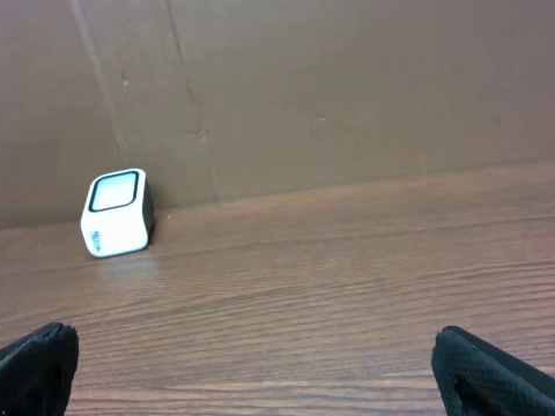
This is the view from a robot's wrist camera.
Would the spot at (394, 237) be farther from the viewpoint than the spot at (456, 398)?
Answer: yep
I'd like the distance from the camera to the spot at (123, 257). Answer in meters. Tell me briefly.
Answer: I'd say 0.524 m.
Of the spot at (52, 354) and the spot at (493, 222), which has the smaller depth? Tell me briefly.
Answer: The spot at (52, 354) is closer to the camera.
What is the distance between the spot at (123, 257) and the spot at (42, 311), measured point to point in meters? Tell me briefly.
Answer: Somewhere around 0.122 m.
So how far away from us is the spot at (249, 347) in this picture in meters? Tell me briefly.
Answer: Its depth is about 0.336 m.
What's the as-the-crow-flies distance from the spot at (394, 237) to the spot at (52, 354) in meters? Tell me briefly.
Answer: About 0.423 m, straight-line.
